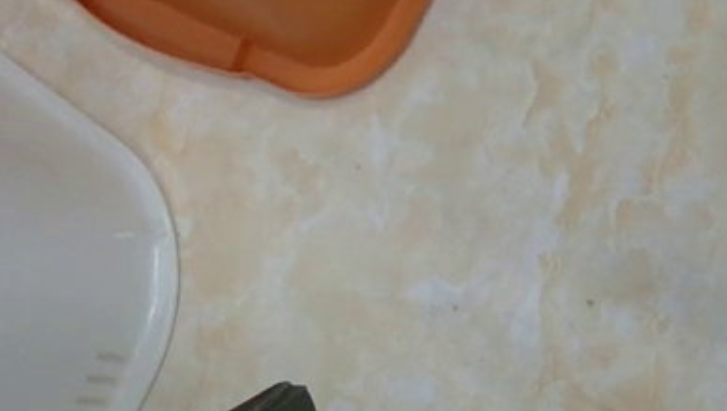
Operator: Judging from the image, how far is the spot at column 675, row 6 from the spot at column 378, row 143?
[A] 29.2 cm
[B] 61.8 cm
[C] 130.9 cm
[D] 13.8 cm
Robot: [D]
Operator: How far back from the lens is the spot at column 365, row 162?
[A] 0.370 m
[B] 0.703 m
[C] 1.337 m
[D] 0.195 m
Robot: [A]
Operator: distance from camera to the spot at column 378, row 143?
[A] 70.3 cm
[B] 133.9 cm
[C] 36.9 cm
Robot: [C]
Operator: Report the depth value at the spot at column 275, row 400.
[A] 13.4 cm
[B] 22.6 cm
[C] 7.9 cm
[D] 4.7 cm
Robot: [A]
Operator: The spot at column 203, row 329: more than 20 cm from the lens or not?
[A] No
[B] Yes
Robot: [B]
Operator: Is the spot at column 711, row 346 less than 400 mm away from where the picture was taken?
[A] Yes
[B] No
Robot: [A]
